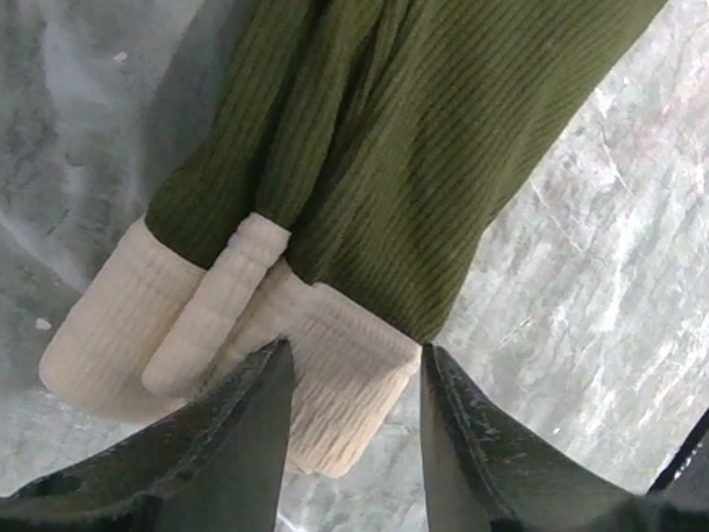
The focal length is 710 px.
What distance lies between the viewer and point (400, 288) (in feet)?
0.494

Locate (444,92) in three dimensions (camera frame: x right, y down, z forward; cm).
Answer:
(1.8, -3.5, 14.2)

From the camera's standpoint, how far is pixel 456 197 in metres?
0.147

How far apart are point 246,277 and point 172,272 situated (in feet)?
0.043

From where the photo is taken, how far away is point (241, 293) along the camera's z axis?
13.0cm

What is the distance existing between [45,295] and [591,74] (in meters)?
0.122

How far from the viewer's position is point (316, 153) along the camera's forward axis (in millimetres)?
131

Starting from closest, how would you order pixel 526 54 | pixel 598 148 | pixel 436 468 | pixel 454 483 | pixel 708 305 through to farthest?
pixel 454 483 → pixel 436 468 → pixel 526 54 → pixel 598 148 → pixel 708 305

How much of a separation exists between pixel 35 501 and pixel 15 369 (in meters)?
0.078

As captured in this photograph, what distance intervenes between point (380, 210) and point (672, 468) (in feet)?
0.695

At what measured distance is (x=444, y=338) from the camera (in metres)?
0.191

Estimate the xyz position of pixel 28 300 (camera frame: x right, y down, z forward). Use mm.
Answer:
(-61, 6, 134)

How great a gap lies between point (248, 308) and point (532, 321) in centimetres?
10.0

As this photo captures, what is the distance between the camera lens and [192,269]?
5.12 inches

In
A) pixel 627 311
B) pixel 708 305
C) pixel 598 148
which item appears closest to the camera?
pixel 598 148

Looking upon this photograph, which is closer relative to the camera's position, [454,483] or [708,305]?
[454,483]

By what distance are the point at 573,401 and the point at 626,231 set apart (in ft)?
0.199

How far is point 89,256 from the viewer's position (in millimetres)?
136

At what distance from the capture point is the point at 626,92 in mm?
189

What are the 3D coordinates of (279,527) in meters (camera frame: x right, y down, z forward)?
(-0.020, 0.070, 0.189)

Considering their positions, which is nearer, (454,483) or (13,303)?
(454,483)

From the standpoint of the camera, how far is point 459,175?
5.76 inches

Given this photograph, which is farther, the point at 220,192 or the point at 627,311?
the point at 627,311
